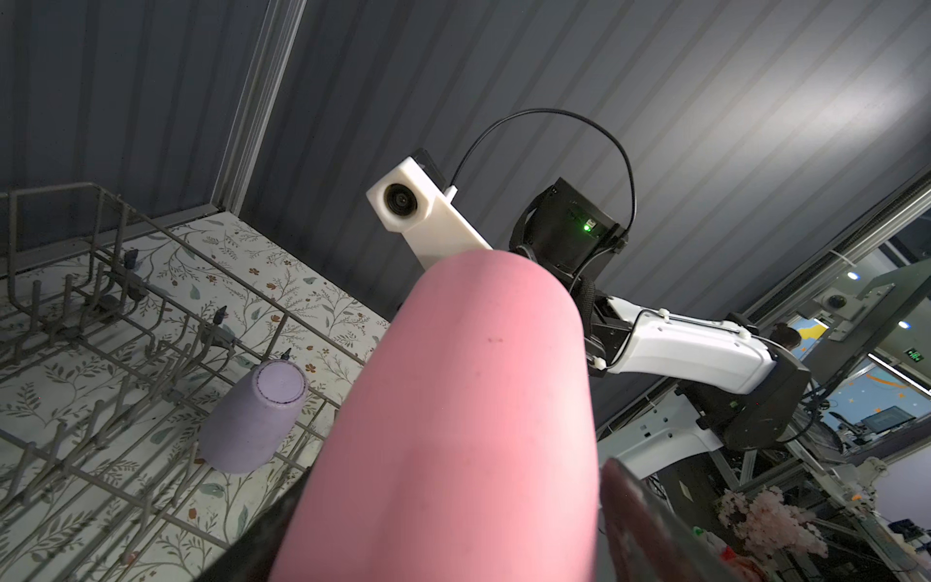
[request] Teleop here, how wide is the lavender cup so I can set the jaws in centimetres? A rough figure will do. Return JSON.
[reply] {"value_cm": 7}
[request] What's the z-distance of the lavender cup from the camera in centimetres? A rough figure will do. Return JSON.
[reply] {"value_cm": 30}
